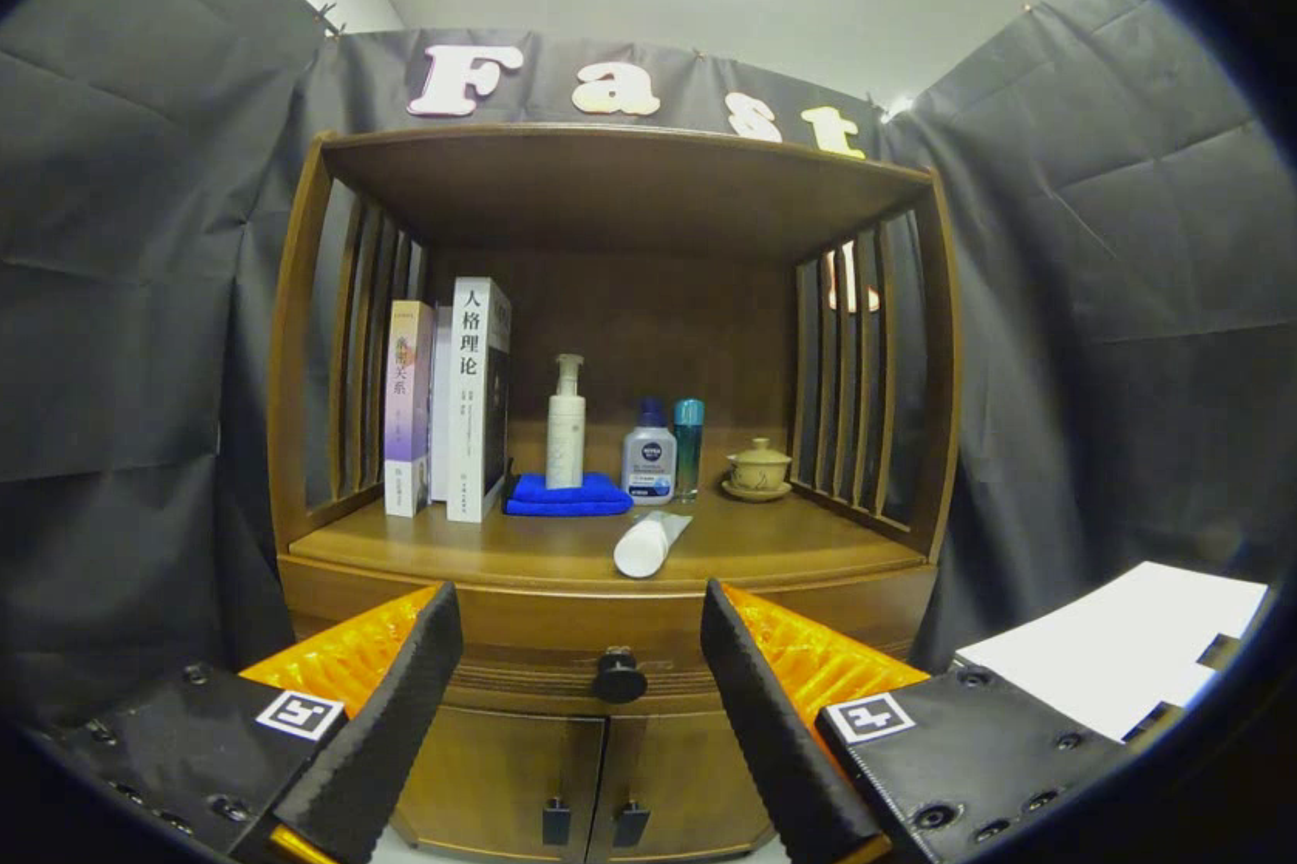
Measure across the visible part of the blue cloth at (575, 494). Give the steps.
Actual span: about 12.4 cm
Edges: (510, 494), (628, 494)
Span in the image = 628 - 510 = 118 px
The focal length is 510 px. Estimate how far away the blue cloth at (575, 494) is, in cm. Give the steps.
Depth = focal length * actual span / span in the image = 510 * 12.4 / 118 = 53.6 cm
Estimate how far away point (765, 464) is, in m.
0.582
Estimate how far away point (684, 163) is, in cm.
40.1
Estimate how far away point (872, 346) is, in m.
0.496
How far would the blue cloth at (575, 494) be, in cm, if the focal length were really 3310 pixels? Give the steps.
Depth = focal length * actual span / span in the image = 3310 * 12.4 / 118 = 347.8 cm
